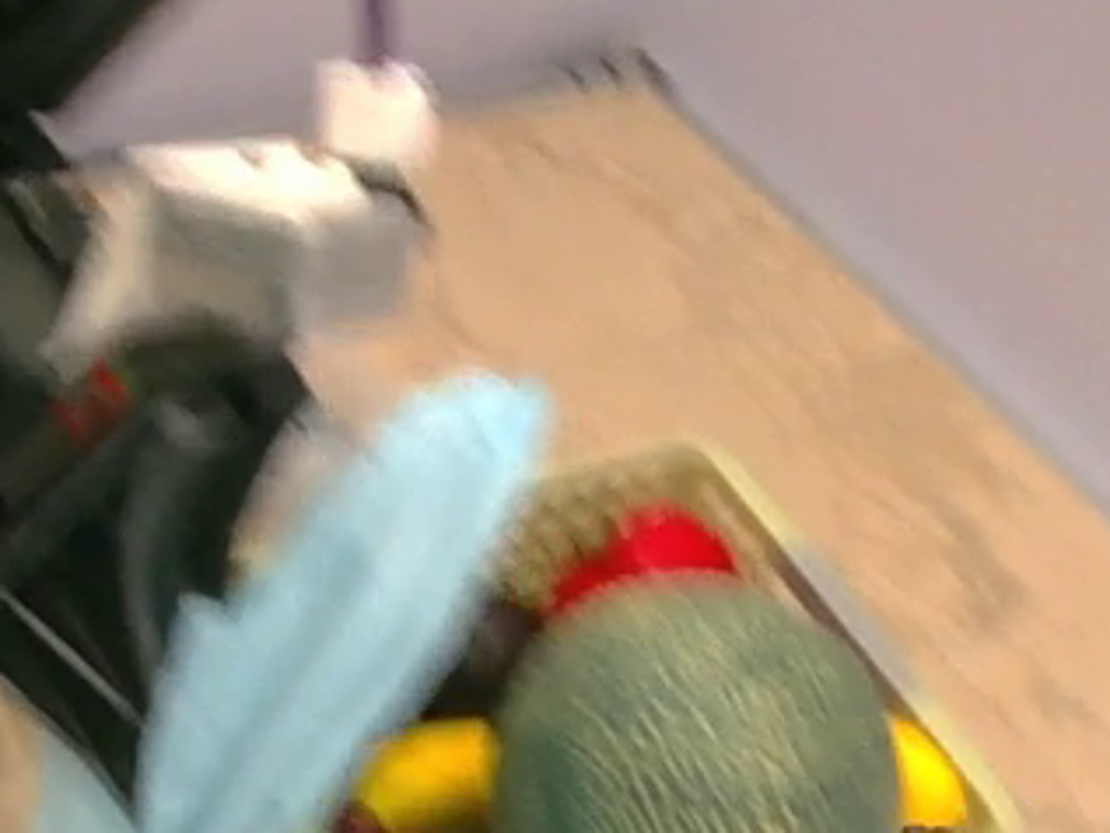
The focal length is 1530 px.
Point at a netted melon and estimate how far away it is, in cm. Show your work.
Location: (698, 771)
Opposite edges: (498, 784), (898, 784)
Span in pixels = 898 - 498 = 400 px
Actual span ≈ 10.7 cm
Distance = focal length * actual span / span in pixels = 1530 * 10.7 / 400 = 40.9 cm
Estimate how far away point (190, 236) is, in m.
0.318
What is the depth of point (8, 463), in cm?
33.6
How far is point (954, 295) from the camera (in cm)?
82.1
